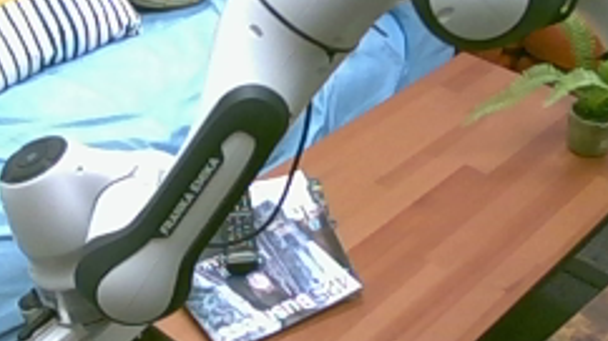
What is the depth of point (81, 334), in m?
0.996
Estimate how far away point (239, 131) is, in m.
0.787
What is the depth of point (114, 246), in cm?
82.9
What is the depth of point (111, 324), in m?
1.024
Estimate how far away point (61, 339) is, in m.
0.973
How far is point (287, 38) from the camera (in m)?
0.781
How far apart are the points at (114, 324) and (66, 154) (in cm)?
21.7
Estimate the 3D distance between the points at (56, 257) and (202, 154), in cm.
21.9
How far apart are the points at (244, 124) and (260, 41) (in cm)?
6.7
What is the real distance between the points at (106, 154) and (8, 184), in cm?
9.2
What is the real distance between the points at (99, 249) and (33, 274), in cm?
15.4
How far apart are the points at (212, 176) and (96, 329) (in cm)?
29.6
